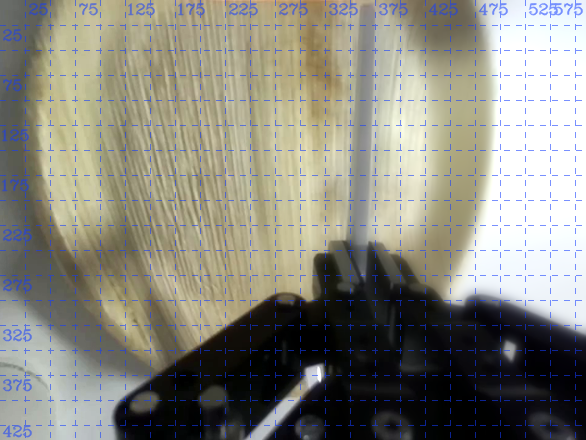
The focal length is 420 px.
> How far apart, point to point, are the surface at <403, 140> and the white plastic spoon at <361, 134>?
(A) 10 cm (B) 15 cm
A
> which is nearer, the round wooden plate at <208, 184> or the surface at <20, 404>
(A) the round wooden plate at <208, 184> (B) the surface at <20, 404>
B
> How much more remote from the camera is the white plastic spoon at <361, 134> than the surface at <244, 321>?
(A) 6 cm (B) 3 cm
A
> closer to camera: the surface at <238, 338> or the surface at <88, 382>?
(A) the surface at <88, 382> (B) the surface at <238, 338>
B
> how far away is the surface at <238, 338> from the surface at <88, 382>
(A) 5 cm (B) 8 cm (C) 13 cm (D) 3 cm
C
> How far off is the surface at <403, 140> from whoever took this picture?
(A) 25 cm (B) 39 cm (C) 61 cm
A
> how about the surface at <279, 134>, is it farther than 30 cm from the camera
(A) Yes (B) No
B
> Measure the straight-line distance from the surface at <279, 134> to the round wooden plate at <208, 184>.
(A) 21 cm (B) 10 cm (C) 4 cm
C
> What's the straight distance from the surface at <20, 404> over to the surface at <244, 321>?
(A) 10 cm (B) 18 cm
A
